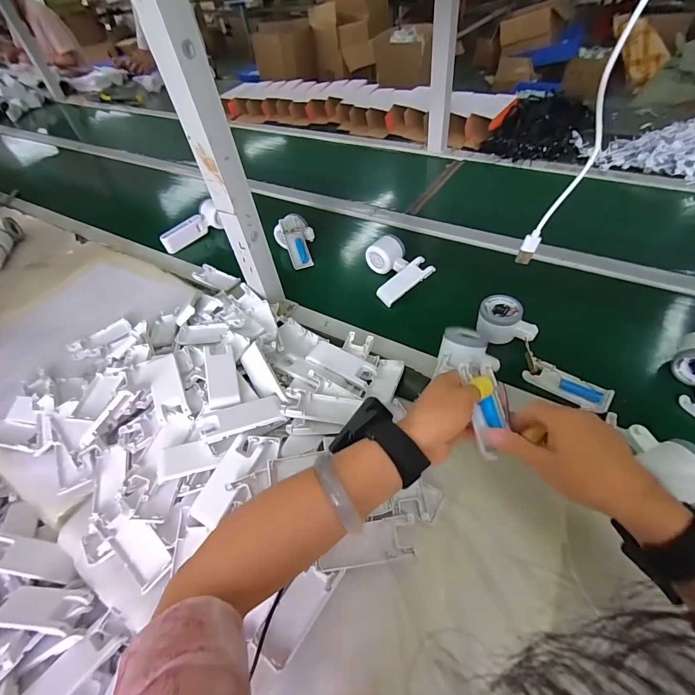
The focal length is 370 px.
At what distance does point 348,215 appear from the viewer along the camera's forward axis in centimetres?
85.0

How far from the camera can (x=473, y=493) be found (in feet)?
1.433

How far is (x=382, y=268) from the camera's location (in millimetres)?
684

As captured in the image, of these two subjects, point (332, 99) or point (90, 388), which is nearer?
point (90, 388)

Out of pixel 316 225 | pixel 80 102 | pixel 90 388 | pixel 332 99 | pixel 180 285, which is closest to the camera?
pixel 90 388

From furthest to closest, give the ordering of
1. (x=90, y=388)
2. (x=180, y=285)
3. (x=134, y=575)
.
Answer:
(x=180, y=285), (x=90, y=388), (x=134, y=575)

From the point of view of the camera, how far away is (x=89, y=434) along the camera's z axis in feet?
1.505

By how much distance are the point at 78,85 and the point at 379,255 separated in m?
2.068

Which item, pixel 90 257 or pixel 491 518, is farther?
pixel 90 257

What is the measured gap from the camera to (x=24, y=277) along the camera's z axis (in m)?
0.833

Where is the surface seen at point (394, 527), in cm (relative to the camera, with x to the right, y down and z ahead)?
(4.8, 18.2, 37.9)

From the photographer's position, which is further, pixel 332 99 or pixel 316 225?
pixel 332 99

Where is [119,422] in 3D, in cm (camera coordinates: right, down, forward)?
(-30.6, 10.0, 50.1)

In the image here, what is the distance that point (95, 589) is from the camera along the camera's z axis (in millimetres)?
400

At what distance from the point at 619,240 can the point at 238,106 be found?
1.303 meters

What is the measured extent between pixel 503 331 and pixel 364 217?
0.428 meters

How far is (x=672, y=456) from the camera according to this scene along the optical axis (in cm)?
38.4

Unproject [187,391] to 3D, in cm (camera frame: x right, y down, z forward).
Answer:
(-21.0, 5.8, 49.0)

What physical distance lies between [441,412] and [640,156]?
87.6 centimetres

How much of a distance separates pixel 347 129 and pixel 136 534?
46.45 inches

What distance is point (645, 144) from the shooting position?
82.1 centimetres

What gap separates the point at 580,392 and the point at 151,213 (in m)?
2.449

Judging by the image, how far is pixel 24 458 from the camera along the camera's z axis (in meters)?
0.502
